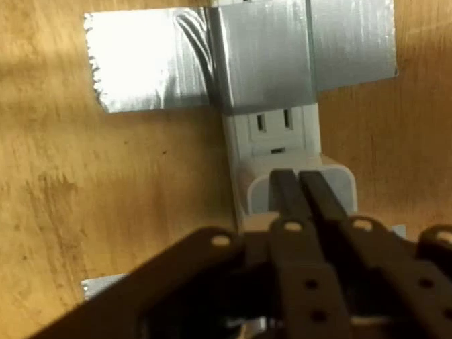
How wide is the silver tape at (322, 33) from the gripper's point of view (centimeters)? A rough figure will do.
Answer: approx. 5 centimeters
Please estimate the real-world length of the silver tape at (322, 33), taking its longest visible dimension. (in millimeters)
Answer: approx. 153 millimeters
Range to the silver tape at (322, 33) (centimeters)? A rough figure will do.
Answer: approx. 25 centimeters
